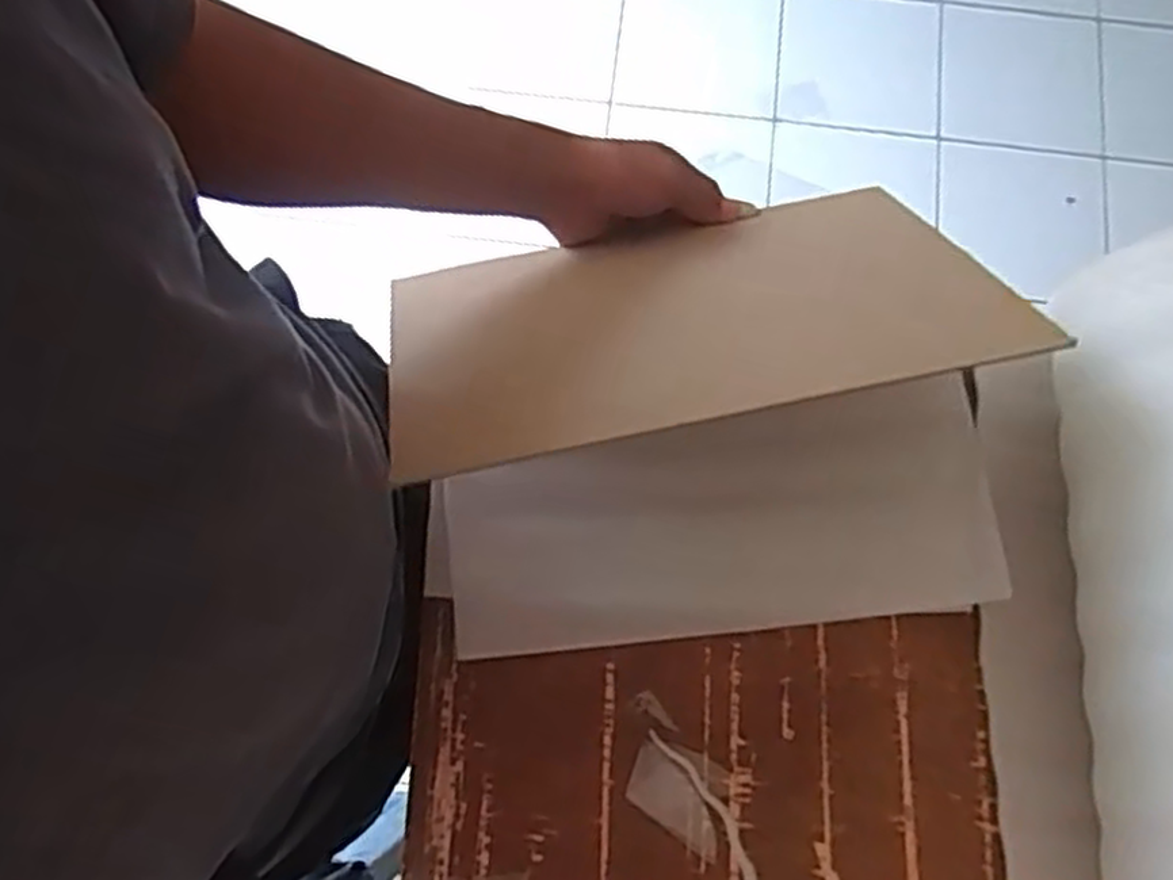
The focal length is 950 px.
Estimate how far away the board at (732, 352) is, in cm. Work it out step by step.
Opposite edges: (390, 464), (1060, 326)
True span ≈ 39.5 cm
Span in the image = √((1060 − 390)² + (464 − 326)²) = 684 px
Distance from the camera = focal length × true span / span in the image = 950 × 39.5 / 684 = 54.9 cm
